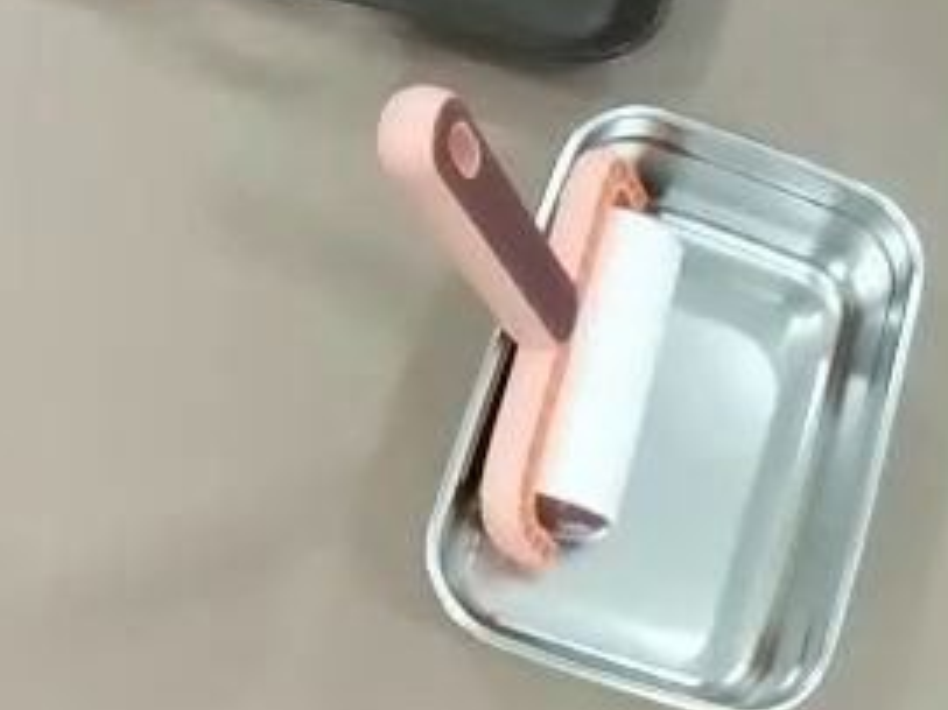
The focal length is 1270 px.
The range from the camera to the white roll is 40.3cm.
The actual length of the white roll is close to 10.4cm.
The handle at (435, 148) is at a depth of 28.4cm.
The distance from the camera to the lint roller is 38.1cm.
